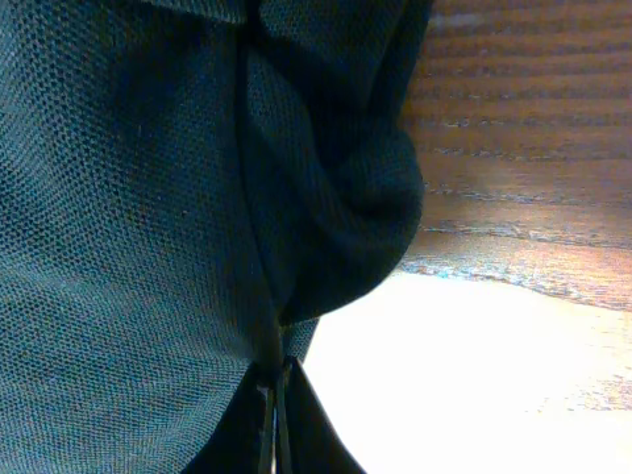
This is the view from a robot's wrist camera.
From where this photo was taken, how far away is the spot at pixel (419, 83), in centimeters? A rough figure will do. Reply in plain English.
The spot at pixel (419, 83) lies at roughly 9 centimeters from the camera.
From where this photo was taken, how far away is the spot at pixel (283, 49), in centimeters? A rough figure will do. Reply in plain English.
The spot at pixel (283, 49) lies at roughly 8 centimeters from the camera.
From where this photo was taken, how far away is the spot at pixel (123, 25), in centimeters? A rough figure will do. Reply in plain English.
The spot at pixel (123, 25) lies at roughly 7 centimeters from the camera.
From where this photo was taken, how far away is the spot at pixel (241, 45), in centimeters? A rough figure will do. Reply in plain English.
The spot at pixel (241, 45) lies at roughly 8 centimeters from the camera.
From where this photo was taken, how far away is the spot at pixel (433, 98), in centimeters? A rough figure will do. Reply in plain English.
The spot at pixel (433, 98) lies at roughly 9 centimeters from the camera.
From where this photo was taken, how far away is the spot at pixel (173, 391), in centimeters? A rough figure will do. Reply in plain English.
The spot at pixel (173, 391) lies at roughly 11 centimeters from the camera.
